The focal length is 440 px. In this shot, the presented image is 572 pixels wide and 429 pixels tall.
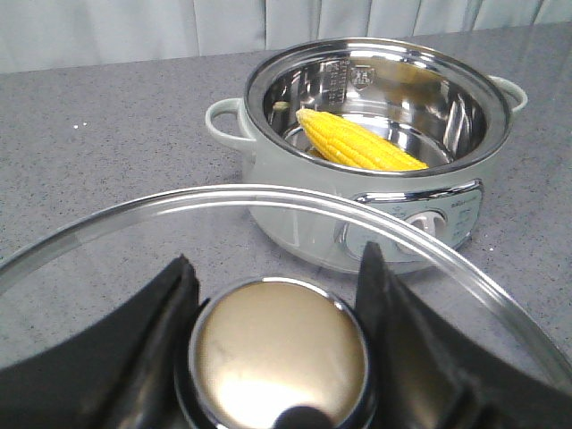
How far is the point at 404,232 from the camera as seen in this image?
18.8 cm

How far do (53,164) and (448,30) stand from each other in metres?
0.73

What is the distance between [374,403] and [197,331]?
4.1 cm

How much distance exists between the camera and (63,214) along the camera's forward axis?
46.5cm

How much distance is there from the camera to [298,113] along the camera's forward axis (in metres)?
0.47

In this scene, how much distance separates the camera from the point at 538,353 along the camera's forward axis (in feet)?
0.51

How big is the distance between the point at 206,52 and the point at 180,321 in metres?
0.71

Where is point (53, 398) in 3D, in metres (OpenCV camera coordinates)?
(-0.033, 0.028, 0.062)

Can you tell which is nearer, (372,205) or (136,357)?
(136,357)

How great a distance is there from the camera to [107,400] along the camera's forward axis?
0.07 metres

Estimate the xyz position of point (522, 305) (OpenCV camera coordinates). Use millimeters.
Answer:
(208, 98, 390)

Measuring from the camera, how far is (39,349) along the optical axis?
33.8 cm

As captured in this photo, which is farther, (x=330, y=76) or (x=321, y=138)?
(x=330, y=76)

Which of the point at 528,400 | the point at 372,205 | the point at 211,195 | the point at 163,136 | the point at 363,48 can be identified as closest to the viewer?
the point at 528,400

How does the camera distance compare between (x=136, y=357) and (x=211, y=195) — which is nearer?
(x=136, y=357)

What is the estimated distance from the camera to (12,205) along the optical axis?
0.47 metres

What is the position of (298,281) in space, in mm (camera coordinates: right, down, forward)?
(3, 21, 108)

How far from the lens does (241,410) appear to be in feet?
0.27

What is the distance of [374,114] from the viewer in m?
0.51

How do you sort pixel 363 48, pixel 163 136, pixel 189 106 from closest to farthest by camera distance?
pixel 363 48 < pixel 163 136 < pixel 189 106

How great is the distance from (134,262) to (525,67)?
0.69 m

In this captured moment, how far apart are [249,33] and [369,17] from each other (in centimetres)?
22.0

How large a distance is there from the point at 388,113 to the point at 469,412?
46.2cm
